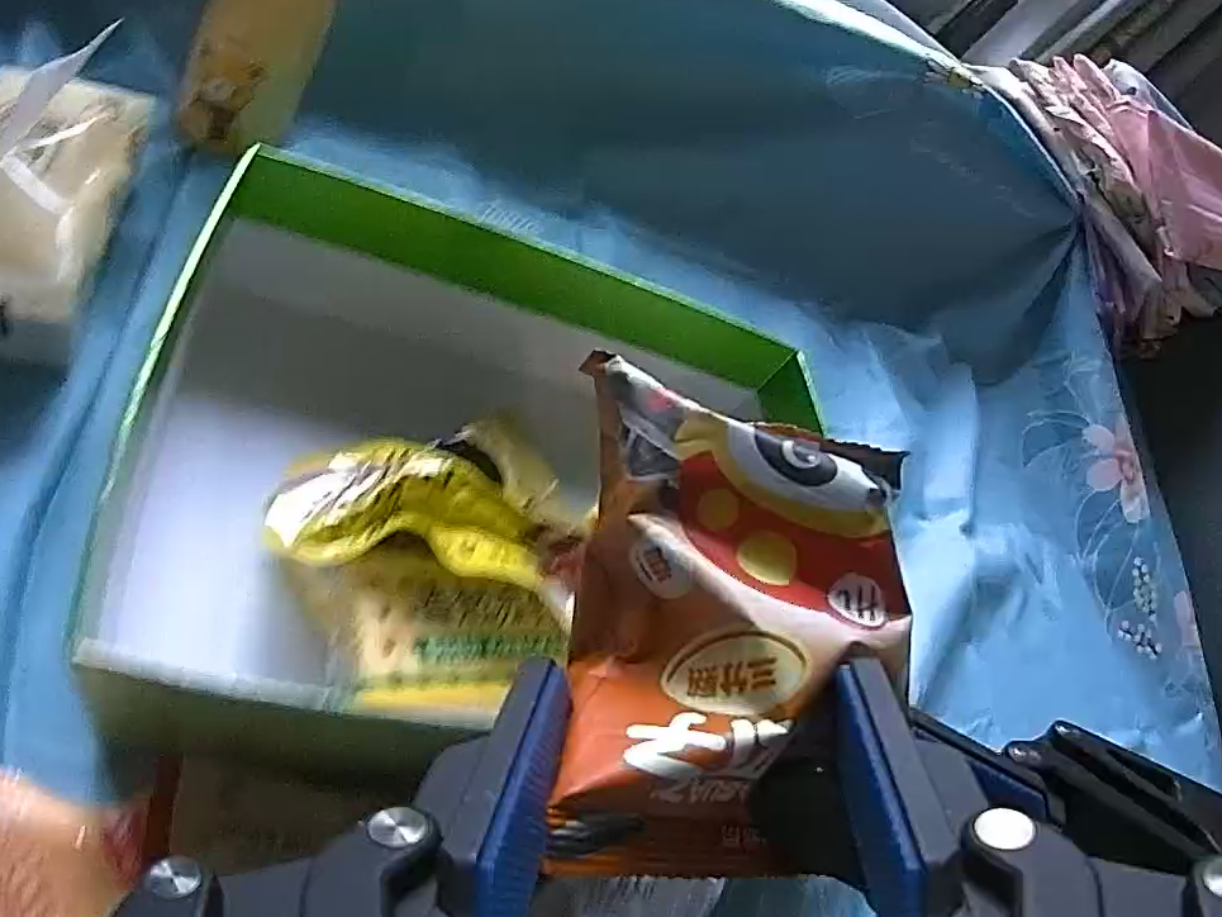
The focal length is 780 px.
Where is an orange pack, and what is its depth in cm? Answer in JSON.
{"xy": [740, 564], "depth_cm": 12.4}
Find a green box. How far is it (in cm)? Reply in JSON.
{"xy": [331, 312], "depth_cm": 30.0}
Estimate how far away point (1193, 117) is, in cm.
110.2
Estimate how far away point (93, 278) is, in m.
0.214
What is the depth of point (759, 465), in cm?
13.1
